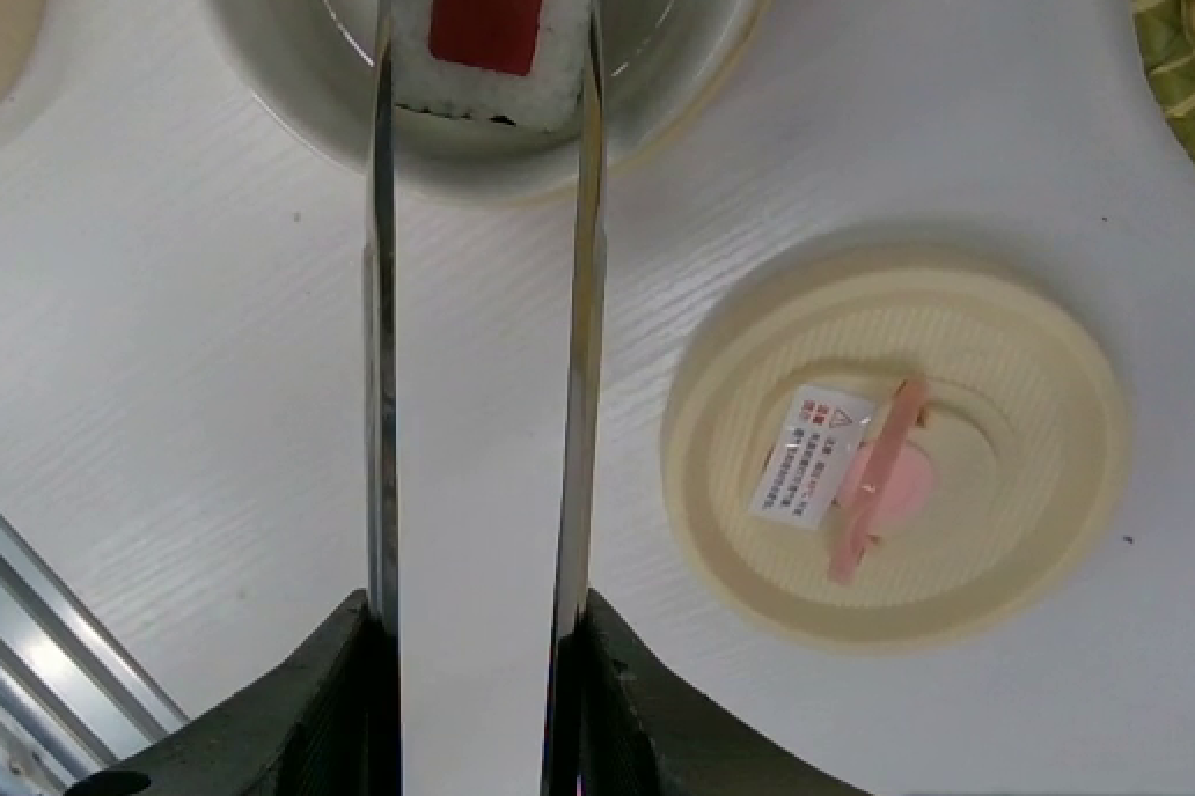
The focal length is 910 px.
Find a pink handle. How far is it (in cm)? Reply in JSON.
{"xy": [911, 394], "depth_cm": 22.8}
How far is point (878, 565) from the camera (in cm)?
25.6
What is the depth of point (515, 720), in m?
0.324
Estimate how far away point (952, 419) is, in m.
0.230
